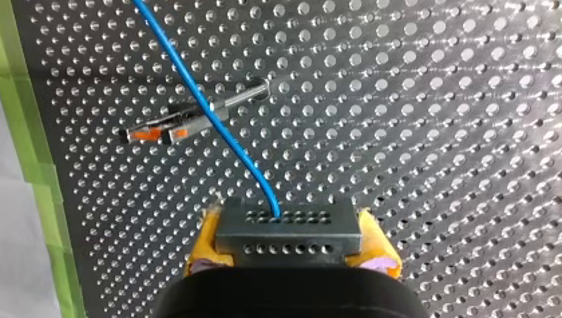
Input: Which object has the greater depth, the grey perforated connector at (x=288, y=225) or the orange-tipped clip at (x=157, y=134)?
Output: The orange-tipped clip.
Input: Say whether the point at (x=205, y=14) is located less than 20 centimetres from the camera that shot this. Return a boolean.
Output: False
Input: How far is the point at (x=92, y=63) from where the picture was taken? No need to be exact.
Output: Around 39 centimetres.
